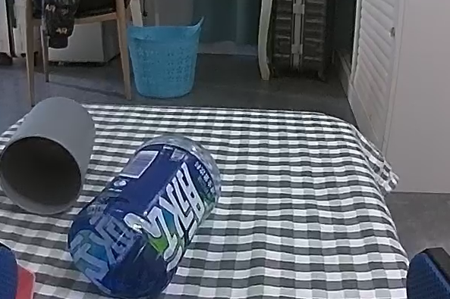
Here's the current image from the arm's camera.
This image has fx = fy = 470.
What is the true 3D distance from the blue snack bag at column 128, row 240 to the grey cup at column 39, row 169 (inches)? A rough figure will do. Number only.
7
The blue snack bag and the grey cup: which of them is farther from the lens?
grey cup
